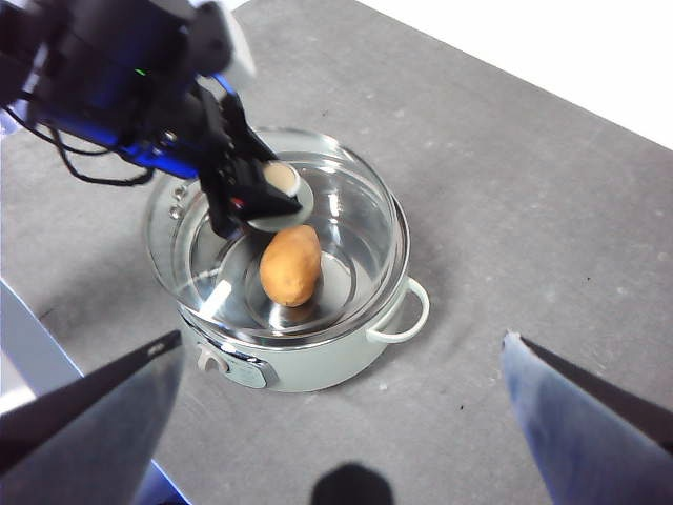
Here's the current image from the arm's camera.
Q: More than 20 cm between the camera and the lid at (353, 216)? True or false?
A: true
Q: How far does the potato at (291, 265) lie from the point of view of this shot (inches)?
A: 19.5 in
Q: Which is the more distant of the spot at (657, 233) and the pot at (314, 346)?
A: the spot at (657, 233)
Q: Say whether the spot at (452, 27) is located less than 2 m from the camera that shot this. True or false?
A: true
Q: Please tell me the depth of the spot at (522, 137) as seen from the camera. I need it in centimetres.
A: 73.7 cm
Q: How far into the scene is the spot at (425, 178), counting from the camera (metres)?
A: 0.696 m
